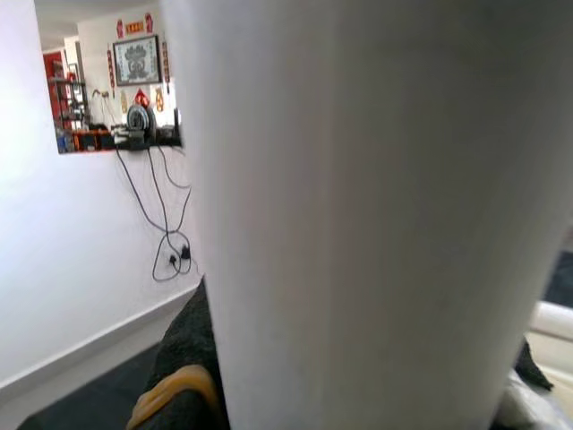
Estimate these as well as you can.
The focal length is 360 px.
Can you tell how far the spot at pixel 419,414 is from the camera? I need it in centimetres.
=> approx. 5.8 cm
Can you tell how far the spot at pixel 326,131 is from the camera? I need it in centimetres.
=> approx. 4.1 cm
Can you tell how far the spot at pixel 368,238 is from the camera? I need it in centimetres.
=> approx. 4.6 cm
